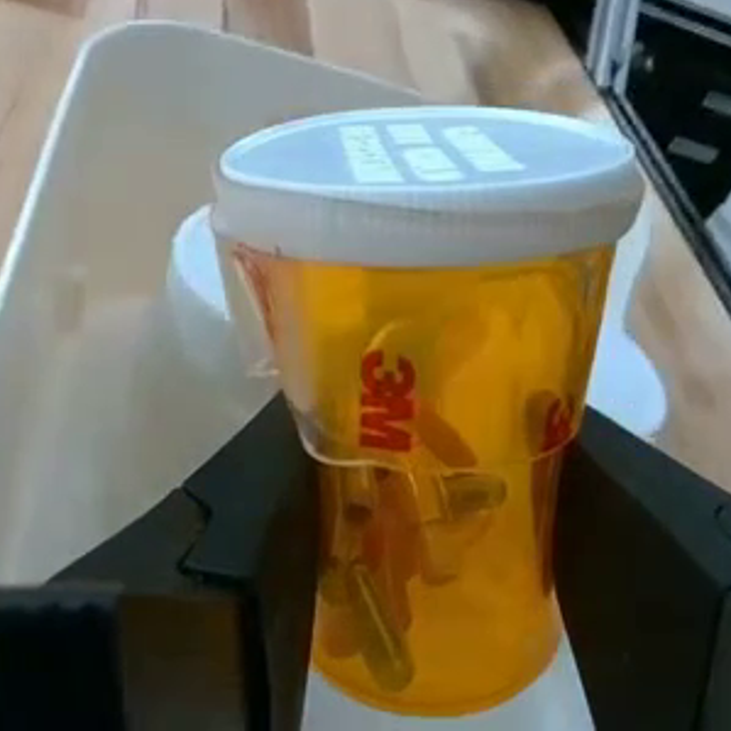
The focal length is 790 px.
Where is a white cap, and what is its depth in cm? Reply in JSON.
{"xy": [397, 184], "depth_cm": 7.2}
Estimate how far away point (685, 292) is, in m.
0.34
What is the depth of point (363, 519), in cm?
8.3
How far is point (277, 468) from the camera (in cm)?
8.1
